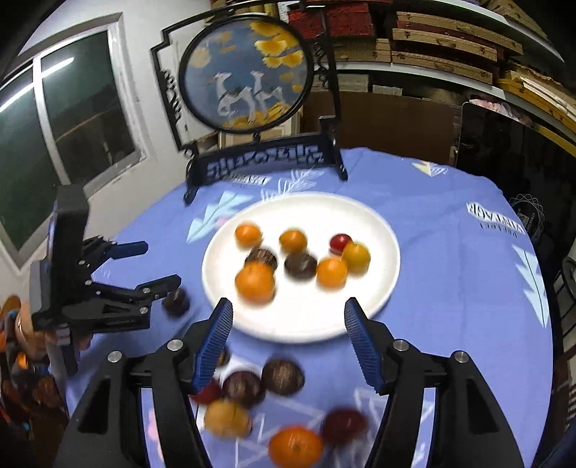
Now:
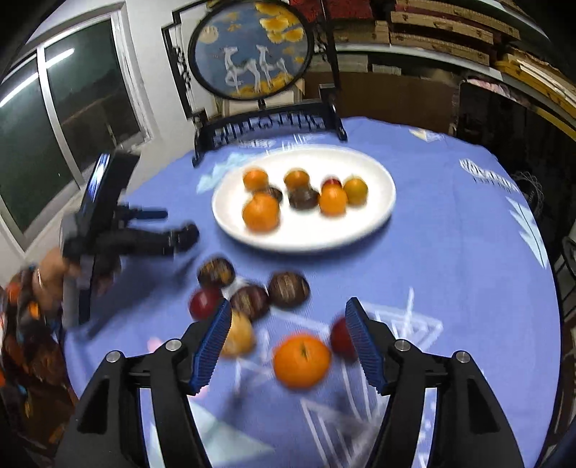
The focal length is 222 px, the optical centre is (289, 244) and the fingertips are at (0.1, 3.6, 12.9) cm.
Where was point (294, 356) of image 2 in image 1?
[286, 449]
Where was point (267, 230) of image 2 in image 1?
[261, 302]
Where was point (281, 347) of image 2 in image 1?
[275, 436]
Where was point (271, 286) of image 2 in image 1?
[266, 374]
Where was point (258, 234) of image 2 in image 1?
[252, 305]
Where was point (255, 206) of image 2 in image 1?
[247, 276]
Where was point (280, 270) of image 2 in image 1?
[276, 357]
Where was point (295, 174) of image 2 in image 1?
[291, 235]
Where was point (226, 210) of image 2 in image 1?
[217, 271]
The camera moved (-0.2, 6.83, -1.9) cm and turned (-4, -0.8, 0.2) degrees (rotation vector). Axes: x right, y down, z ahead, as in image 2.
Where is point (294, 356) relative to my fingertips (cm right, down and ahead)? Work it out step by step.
In image 1: (286, 449)
Lens distortion: too large to triangulate
Estimated depth ≈ 14.1 cm
Right of the camera ≈ 0.3 cm
Down from the camera ≈ 7.8 cm
From the fingertips = (right, down, depth) - fingertips = (0.3, 7.8, 14.1) - (0.1, 3.6, 12.9) = (0.2, 4.2, 1.2) cm
Would closing now pinch that exact spot? no
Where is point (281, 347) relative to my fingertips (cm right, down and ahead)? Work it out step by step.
In image 1: (275, 436)
Lens distortion: too large to triangulate
Estimated depth ≈ 15.1 cm
Right of the camera ≈ -0.6 cm
Down from the camera ≈ 7.6 cm
From the fingertips = (right, down, depth) - fingertips = (-0.6, 7.6, 15.1) - (0.1, 3.6, 12.9) = (-0.7, 4.0, 2.2) cm
Would closing now pinch that exact spot? no
